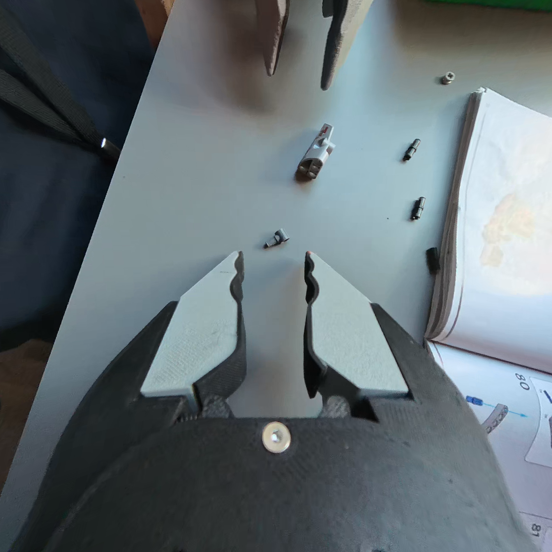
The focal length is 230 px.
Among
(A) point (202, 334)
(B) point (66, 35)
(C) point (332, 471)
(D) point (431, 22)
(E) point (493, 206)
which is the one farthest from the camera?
(D) point (431, 22)

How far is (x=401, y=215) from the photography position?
17.1 centimetres

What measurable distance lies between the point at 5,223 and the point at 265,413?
0.186 m

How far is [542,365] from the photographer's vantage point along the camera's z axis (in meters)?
0.158

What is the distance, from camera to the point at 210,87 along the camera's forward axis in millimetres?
170

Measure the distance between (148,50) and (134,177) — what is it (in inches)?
4.62

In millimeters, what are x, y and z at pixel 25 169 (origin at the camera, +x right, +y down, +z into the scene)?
(-142, -60, 132)

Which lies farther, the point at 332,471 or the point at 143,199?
the point at 143,199

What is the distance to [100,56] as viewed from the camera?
0.157 metres

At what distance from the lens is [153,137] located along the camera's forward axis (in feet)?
0.531

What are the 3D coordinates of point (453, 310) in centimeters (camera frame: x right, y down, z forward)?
(11.1, 2.2, 14.8)

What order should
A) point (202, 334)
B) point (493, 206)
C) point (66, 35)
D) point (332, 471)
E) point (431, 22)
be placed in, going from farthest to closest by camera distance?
1. point (431, 22)
2. point (493, 206)
3. point (66, 35)
4. point (202, 334)
5. point (332, 471)

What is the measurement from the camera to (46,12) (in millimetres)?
128

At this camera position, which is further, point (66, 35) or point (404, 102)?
point (404, 102)

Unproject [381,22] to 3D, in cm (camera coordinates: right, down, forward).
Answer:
(8.4, -20.1, 18.8)

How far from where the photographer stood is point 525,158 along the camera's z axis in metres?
0.180

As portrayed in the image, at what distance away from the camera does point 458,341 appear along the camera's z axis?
15.4 cm

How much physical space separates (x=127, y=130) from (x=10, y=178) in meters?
0.084

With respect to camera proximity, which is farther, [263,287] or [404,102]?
[404,102]

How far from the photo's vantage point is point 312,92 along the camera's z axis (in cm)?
17.6

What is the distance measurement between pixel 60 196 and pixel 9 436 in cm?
113.1

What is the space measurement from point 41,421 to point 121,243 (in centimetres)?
11.3

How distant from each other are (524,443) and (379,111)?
0.793 feet
